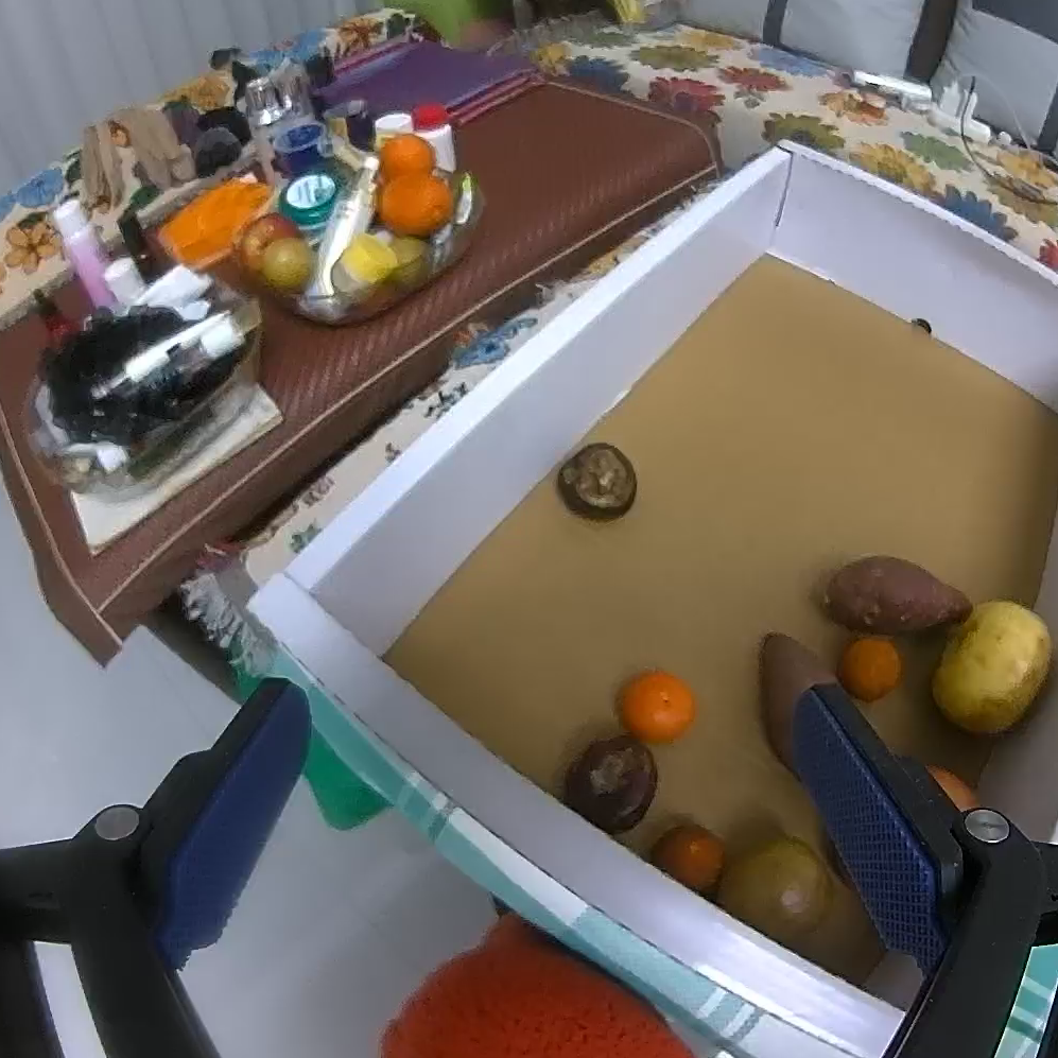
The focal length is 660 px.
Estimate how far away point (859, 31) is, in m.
0.95
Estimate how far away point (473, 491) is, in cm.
31.0
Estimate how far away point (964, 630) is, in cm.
26.9
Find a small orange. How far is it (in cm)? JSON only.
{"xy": [658, 707], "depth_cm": 27.7}
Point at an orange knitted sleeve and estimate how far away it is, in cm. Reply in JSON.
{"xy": [516, 1057], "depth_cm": 17.0}
